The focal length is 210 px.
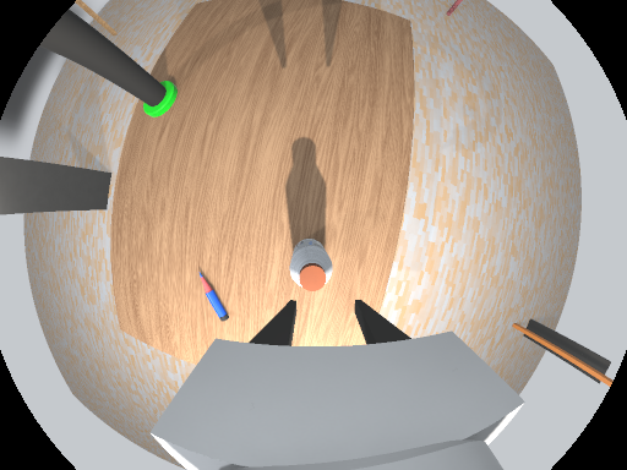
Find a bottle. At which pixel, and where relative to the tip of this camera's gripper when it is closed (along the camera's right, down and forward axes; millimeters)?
[310,272], offset (-13, -13, 75)

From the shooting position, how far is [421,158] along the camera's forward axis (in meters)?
1.070

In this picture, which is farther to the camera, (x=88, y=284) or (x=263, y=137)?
(x=88, y=284)

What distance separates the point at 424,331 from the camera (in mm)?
1190

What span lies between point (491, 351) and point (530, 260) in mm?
987

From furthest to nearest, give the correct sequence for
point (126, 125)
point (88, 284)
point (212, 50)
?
point (88, 284)
point (126, 125)
point (212, 50)

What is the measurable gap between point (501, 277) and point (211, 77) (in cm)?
209.6

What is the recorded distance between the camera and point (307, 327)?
378 mm

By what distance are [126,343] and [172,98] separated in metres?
1.982

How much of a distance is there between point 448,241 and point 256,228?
123.9 centimetres

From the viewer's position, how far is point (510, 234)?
116.2 centimetres

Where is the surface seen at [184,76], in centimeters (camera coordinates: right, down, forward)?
(-29.4, -36.1, 30.9)

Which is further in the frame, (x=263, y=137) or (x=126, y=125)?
(x=126, y=125)

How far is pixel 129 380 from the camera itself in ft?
3.770

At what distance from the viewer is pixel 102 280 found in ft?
3.418

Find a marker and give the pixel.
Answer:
(214, 300)

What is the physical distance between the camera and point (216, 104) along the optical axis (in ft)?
1.063

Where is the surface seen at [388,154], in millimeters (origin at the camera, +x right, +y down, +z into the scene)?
(141, -150, 351)

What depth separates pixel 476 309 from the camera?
3.959ft
